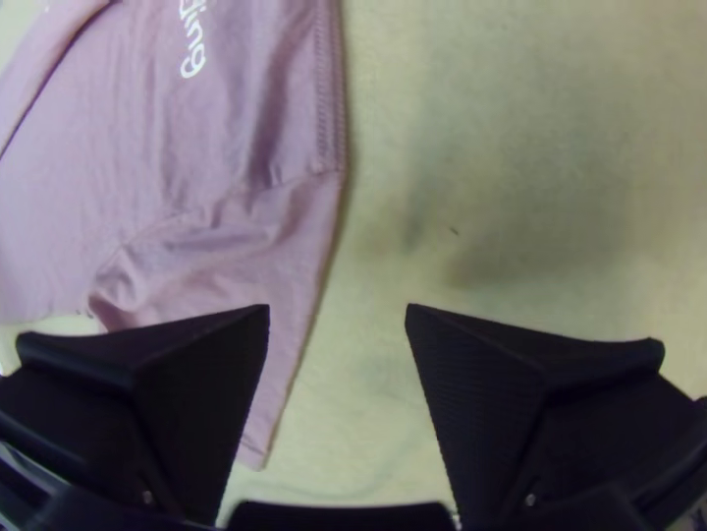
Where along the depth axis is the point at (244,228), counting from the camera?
14.2 centimetres.
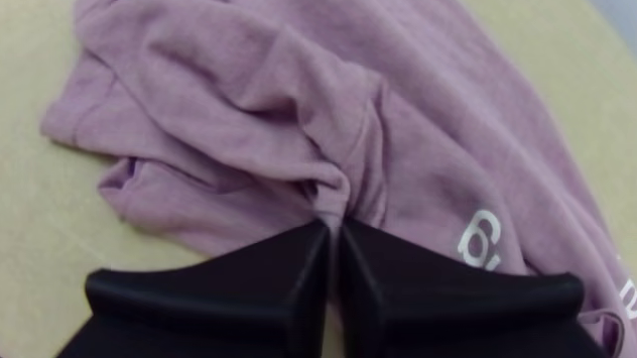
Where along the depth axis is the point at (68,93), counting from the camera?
12.5 centimetres.
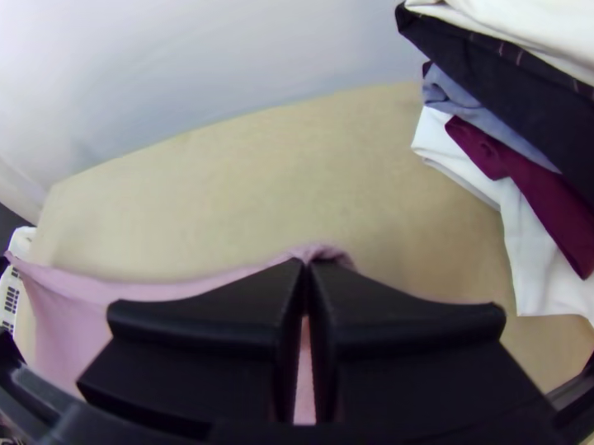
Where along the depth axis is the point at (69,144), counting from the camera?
52.4 centimetres.
